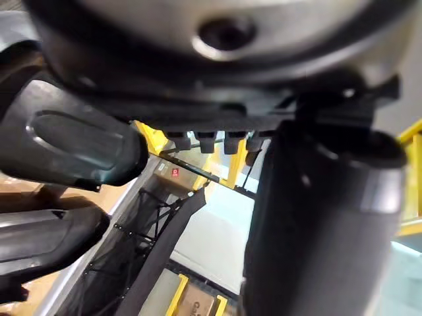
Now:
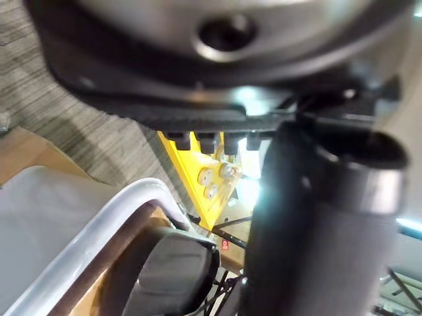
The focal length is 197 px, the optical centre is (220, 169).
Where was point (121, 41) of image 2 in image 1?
on the gripper
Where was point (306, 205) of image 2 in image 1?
on the gripper
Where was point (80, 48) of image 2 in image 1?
on the gripper
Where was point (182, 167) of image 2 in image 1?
hidden
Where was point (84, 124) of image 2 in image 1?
out of view
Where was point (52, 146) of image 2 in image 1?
out of view
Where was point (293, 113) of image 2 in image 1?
on the gripper
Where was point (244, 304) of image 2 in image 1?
on the gripper
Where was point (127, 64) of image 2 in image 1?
on the gripper
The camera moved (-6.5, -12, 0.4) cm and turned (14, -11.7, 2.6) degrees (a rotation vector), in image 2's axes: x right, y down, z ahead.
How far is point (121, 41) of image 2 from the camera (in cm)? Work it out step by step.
In image 1: it moves with the camera, so can't triangulate
Depth by eye ≈ 4.0 cm
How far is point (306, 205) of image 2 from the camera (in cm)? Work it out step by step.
In image 1: it moves with the camera, so can't triangulate
Depth by eye ≈ 4.7 cm
